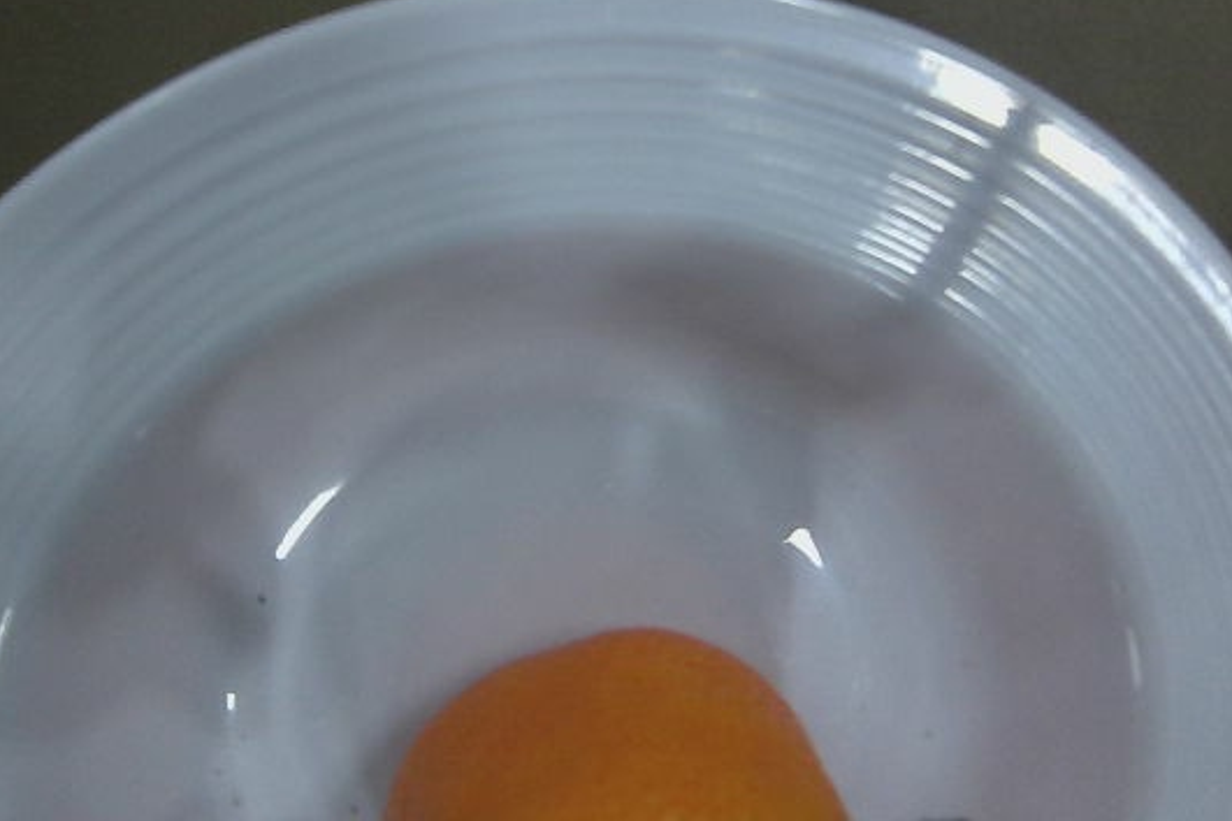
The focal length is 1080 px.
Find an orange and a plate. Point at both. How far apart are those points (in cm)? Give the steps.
Orange: pixel (606, 727), depth ≈ 13.7 cm
Plate: pixel (490, 172), depth ≈ 13.1 cm
Difference across the image ≈ 7.1 cm
Depth difference = 13.7 − 13.1 = 0.6 cm
Straight-line distance = √(difference across the image² + depth difference²) = √(7.1² + 0.6²) = 7.1 cm
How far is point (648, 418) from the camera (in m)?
0.159
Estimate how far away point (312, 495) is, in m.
0.154
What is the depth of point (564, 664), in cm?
15.4
